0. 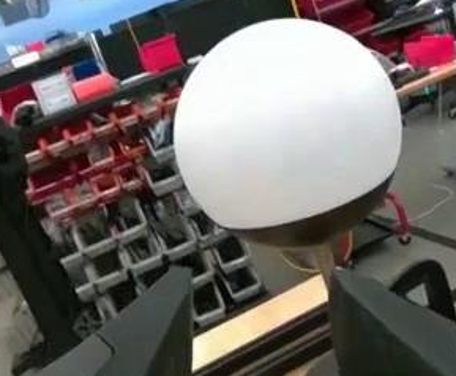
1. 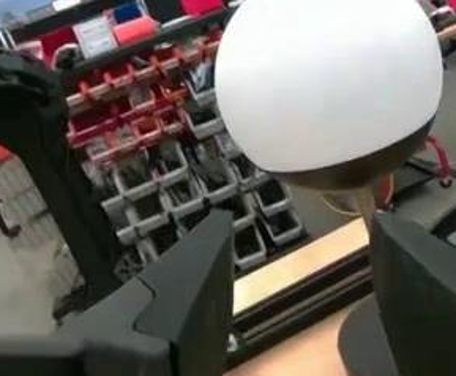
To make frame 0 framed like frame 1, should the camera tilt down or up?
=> down
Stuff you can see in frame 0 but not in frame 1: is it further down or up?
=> up
